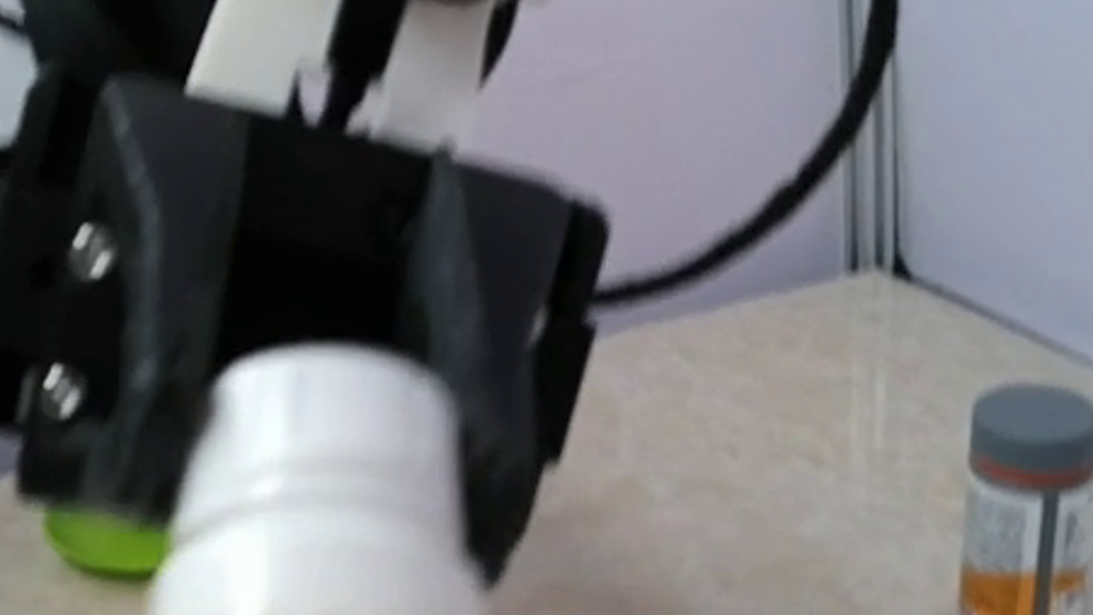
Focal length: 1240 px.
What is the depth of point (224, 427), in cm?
11.7
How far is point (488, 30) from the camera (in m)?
0.212
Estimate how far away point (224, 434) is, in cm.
11.7
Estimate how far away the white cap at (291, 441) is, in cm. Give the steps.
Physical size ~ 2.5 cm
Endpoints: (200, 441), (457, 443)
Apparent size = sqrt((457 - 200)**2 + (443 - 441)**2) = 257 px
Distance from the camera = focal length * physical size / apparent size = 1240 * 2.5 / 257 = 12.1 cm
